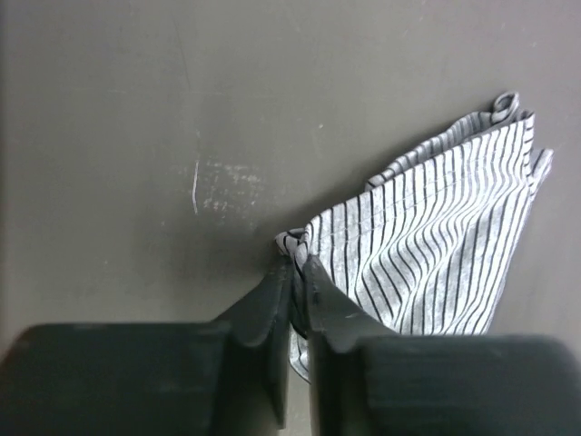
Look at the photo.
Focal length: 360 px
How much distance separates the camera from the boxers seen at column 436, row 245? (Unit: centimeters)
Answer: 18.5
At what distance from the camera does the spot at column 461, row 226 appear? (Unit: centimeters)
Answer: 19.4
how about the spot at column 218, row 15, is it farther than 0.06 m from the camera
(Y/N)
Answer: Y
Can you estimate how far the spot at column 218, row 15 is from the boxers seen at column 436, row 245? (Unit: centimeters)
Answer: 14.6
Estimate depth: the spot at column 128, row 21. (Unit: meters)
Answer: 0.106
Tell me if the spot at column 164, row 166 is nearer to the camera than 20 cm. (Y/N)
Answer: Y
